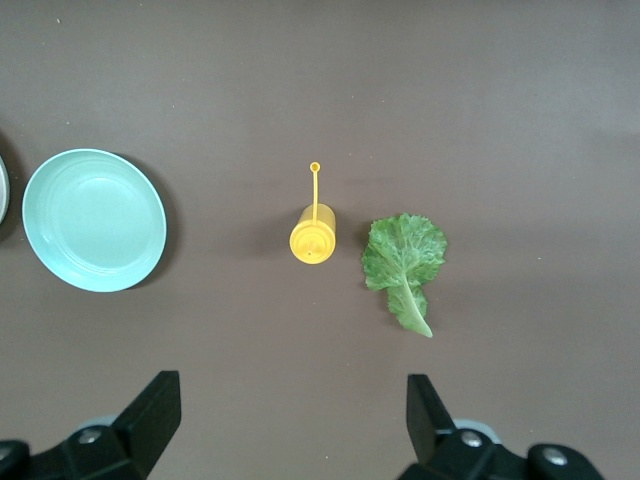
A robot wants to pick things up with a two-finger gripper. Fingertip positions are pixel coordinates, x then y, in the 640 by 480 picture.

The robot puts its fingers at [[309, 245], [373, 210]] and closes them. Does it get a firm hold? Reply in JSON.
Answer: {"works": false, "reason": "finger_hits_object"}

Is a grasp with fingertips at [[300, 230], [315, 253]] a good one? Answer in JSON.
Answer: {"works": false, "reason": "too_narrow"}

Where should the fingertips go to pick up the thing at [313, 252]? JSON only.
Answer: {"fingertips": [[283, 229], [343, 246]]}

